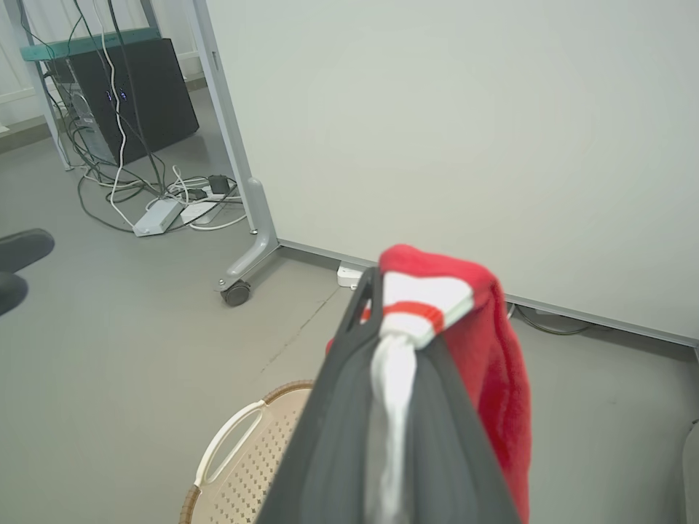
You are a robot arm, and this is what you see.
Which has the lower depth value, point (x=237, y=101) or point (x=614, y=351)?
point (x=614, y=351)
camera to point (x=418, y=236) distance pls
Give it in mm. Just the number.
714
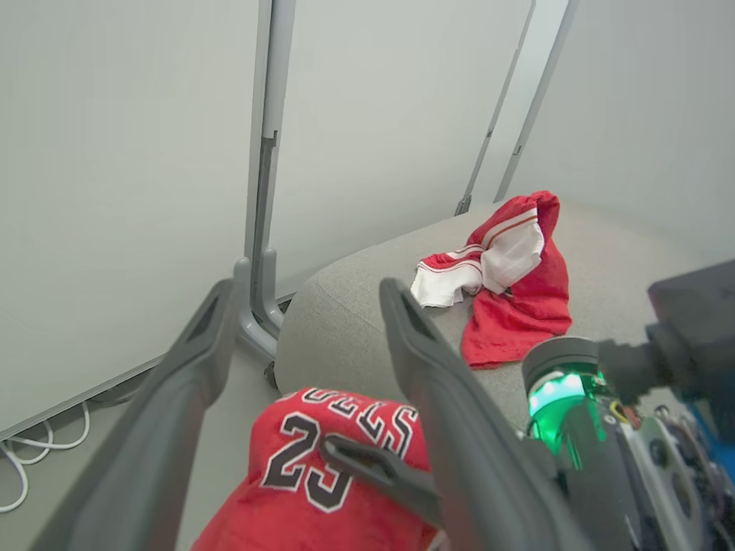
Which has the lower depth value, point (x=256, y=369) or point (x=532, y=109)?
point (x=256, y=369)
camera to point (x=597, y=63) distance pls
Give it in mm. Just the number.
1215
